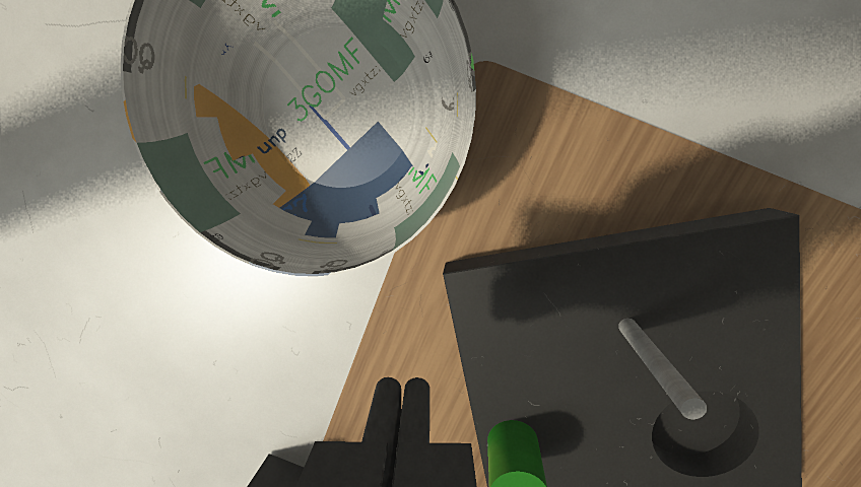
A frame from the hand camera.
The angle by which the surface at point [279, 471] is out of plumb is 0°.
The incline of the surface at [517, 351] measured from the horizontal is 0°.
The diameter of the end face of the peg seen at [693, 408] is 0.008 meters.
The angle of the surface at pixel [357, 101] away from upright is 90°.
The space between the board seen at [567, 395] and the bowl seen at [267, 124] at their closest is 0.033 meters.
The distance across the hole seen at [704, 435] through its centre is 0.049 meters.
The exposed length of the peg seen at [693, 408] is 0.062 meters.
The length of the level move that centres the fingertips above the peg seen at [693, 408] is 0.096 meters.
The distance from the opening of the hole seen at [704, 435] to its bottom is 0.015 meters.
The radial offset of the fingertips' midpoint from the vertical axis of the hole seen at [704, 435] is 0.147 meters.
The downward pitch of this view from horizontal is 75°.
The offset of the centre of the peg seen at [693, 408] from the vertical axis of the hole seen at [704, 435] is 0.070 meters.
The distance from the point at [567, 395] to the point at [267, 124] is 0.200 meters.
